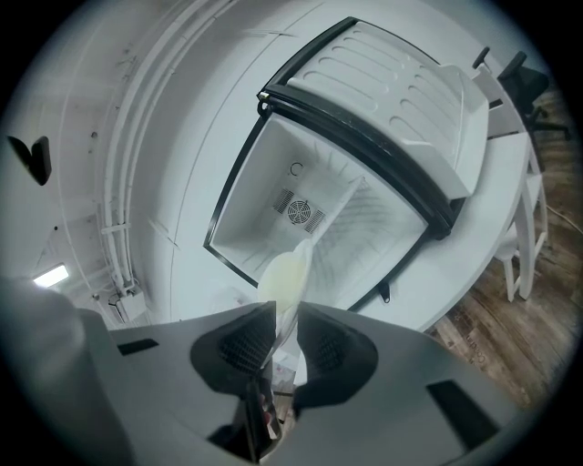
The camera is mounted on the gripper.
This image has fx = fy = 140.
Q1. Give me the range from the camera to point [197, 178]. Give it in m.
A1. approx. 1.027 m

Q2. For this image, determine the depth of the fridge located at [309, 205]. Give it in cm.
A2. approx. 47.2 cm

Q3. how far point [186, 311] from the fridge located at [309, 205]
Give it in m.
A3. approx. 2.428 m

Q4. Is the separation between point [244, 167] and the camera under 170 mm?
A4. no

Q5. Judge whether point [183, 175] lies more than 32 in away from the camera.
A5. yes

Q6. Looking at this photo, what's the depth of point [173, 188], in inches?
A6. approx. 44.2 in

